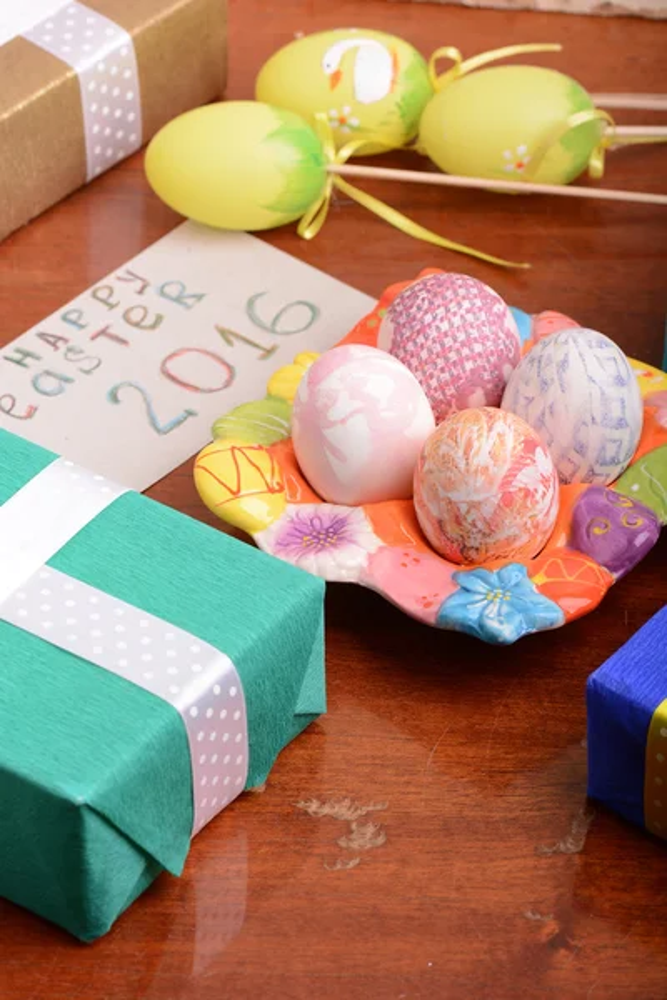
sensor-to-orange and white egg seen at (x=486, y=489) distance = 68.7cm
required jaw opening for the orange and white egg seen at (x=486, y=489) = 4.5cm
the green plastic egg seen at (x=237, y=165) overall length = 6.4cm
